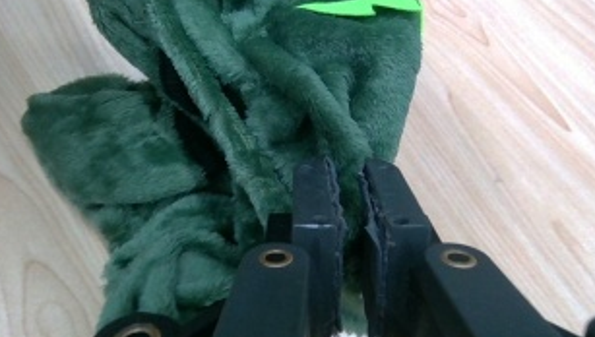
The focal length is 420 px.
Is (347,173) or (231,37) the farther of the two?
(231,37)

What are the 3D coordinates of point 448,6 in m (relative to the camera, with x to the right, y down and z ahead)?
(0.100, -0.107, 0.275)

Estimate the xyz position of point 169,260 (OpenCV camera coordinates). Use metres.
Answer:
(-0.047, 0.034, 0.156)

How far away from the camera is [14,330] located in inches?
6.74

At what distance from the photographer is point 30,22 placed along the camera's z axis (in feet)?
0.765

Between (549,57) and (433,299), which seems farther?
(549,57)

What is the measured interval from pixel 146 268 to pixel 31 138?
0.272 ft

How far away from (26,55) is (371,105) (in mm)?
203

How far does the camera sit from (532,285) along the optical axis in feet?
0.666

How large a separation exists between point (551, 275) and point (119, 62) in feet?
0.819

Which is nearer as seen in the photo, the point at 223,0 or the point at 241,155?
the point at 241,155

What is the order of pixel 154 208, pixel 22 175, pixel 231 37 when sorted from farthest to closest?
1. pixel 22 175
2. pixel 154 208
3. pixel 231 37

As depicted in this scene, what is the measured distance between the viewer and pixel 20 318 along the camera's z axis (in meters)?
0.173

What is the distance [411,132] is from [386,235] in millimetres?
165

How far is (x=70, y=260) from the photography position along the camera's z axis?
18.5 cm

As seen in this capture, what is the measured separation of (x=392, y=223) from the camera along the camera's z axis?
0.076 m

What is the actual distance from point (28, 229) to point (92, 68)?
8.9cm

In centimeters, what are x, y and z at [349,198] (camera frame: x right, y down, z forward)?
(1.2, 0.7, 9.8)

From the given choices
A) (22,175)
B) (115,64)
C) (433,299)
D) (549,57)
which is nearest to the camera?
(433,299)

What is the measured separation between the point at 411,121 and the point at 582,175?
0.334 feet

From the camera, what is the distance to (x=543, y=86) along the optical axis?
0.840ft

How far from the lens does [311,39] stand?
0.114 meters

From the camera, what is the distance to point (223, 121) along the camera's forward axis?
11.7 cm
